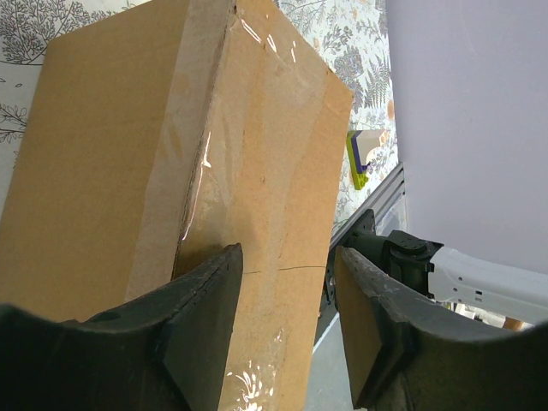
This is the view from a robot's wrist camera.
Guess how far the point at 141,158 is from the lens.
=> 14.9 cm from the camera.
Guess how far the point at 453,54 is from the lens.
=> 67.9 cm from the camera.
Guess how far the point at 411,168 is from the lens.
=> 82.4 cm from the camera.
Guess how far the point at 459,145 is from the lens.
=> 74.5 cm from the camera.
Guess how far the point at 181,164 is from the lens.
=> 13.4 cm from the camera.
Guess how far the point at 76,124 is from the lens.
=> 18.8 cm from the camera.
